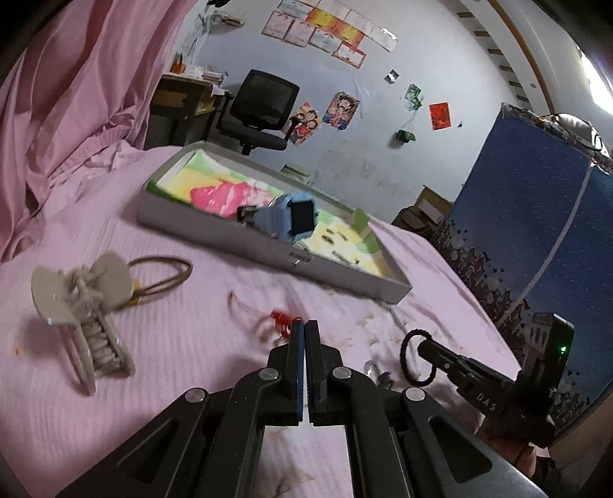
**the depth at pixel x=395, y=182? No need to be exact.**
240 centimetres

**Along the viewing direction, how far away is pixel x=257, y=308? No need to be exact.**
17 centimetres

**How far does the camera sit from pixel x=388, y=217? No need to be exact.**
269 centimetres

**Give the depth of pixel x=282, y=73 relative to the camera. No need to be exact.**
148 centimetres

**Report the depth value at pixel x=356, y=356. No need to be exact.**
19 centimetres

